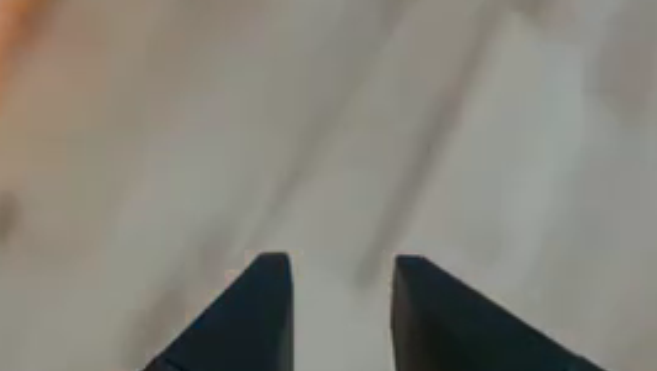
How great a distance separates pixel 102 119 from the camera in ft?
0.97

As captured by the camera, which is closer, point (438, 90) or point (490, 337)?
point (490, 337)

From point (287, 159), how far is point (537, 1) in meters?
0.15

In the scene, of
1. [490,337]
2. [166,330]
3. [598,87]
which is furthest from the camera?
[598,87]

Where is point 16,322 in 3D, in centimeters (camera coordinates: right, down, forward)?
(-10.4, 4.5, 26.0)

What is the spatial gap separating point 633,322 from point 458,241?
2.94 inches

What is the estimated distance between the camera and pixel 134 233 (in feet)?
0.93

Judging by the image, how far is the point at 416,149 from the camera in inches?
12.84

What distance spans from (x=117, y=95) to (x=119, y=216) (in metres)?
0.05

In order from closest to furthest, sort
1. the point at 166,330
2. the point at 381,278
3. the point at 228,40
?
the point at 166,330 < the point at 381,278 < the point at 228,40

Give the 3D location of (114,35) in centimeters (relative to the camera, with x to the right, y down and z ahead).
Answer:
(-8.6, -6.0, 31.2)

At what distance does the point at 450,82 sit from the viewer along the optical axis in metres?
0.34

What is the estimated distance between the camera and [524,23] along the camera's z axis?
1.206ft

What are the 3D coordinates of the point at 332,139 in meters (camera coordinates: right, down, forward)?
(0.001, -0.018, 0.318)

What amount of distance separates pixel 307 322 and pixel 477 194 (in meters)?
0.09

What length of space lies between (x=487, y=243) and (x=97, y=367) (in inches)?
6.02

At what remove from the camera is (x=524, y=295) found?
0.31 metres

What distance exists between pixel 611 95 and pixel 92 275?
23.6 cm

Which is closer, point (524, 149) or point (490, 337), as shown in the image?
point (490, 337)

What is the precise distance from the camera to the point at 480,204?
0.32m

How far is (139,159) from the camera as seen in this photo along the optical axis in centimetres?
29.4

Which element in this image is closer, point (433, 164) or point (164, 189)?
point (164, 189)

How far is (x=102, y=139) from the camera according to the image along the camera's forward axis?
0.29m
